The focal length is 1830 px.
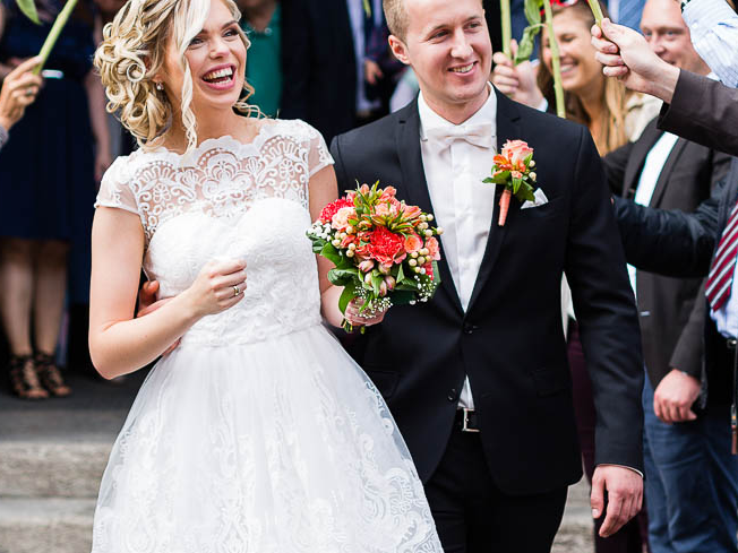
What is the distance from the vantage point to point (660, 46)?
198 inches

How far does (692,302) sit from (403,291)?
1.82m

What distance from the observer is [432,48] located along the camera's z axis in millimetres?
4031

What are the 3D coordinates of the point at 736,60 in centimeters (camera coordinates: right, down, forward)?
(78, -46, 395)

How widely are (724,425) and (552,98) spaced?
166 centimetres

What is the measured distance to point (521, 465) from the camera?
4.00m

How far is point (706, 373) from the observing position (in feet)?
17.5

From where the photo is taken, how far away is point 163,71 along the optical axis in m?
3.90

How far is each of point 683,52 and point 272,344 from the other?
122 centimetres

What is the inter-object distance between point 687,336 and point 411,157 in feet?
5.07

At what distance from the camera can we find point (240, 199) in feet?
12.9

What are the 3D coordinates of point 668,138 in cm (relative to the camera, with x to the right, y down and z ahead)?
(89, -41, 547)

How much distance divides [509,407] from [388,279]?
482 millimetres

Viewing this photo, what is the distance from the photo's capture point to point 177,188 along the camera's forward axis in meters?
3.92

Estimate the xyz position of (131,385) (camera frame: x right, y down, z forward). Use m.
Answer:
(-1.17, 0.54, 9.01)

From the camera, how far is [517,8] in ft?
26.3

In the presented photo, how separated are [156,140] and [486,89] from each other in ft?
2.47

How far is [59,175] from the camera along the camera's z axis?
28.3ft
